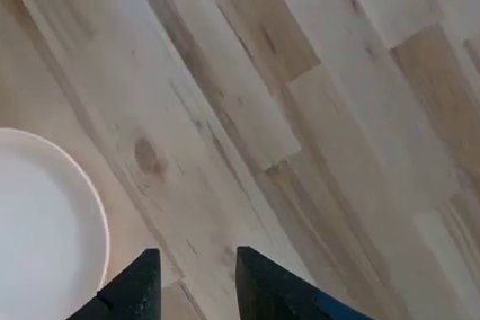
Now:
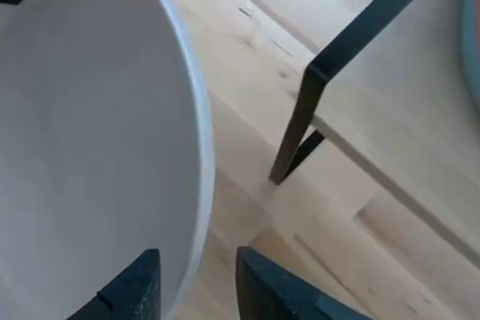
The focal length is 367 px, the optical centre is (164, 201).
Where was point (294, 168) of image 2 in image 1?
out of view
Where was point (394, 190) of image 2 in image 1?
out of view
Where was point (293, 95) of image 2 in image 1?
out of view
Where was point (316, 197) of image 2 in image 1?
out of view
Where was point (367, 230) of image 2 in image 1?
out of view
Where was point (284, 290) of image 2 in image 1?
on the gripper
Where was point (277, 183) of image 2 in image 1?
out of view
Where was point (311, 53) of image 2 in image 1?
out of view
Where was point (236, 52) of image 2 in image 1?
out of view
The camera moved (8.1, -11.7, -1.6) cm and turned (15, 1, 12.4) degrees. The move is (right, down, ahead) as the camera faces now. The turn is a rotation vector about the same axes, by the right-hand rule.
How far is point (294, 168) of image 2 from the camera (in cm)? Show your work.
In image 1: out of view, so can't triangulate
Depth ≈ 31.7 cm
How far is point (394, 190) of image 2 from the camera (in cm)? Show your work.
In image 1: out of view, so can't triangulate
Depth ≈ 17.2 cm
